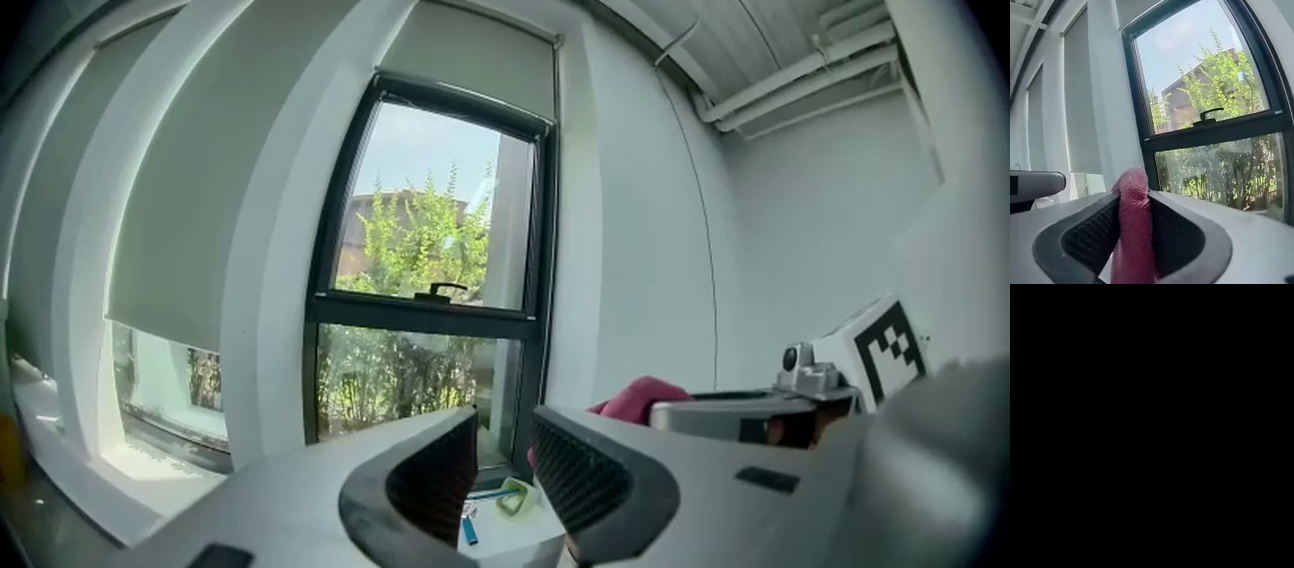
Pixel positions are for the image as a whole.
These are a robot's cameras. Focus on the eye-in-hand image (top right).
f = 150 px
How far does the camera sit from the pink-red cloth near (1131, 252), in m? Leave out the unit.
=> 0.091
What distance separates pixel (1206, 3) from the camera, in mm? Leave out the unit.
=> 657
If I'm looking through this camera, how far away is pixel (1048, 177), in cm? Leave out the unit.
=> 14.6
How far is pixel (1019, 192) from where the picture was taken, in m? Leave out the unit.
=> 0.117
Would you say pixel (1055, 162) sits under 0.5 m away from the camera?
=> nope
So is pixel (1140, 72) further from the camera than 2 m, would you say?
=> nope
